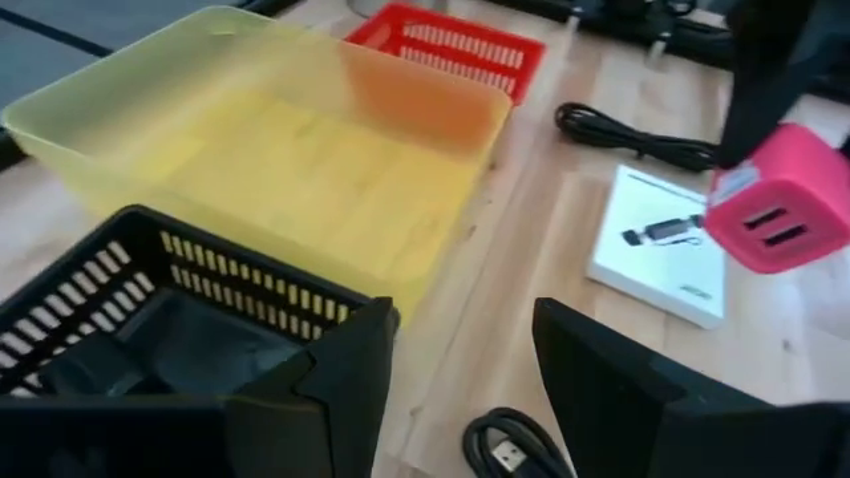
### If I want the fingers aimed exactly at the red USB charger block at [777, 218], how do I shift them without going forward in meters? A rough figure will do.
Right: 0.10 m, up: 0.02 m.

### Robot, is the black basket at [166, 318] under 0.4 m from your finger tips? (yes/no)
Yes.

### How far in front of the end effector tip, along its axis, is the red USB charger block at [777, 218] in meters? A rough figure will do.
0.03 m.

